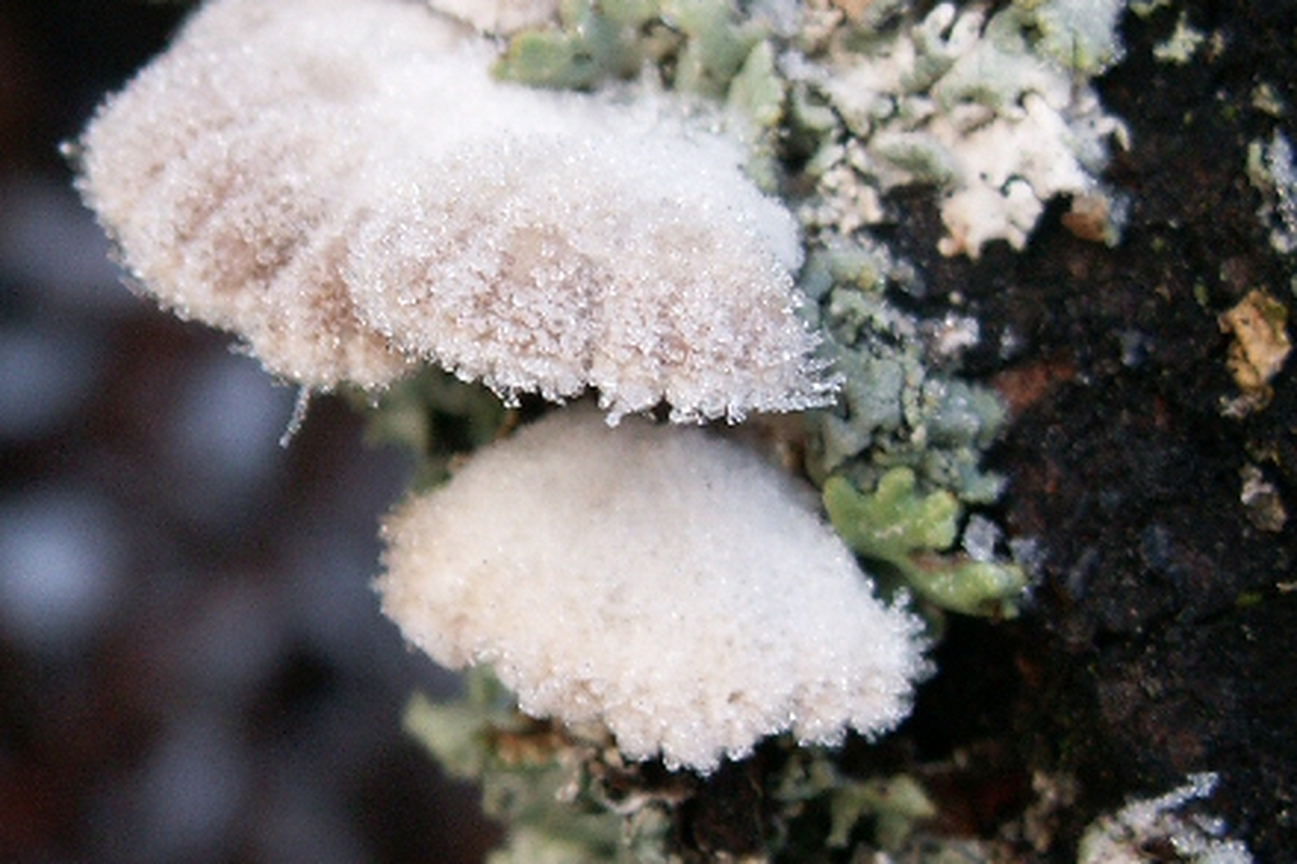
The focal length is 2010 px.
Q: What length does the white fungus cap @ column 440, row 210 have in metres? Just the number.
A: 0.026
Q: Along whichever side is longest, how long is the mushroom @ column 649, row 591 in metres? Just the number.
A: 0.021
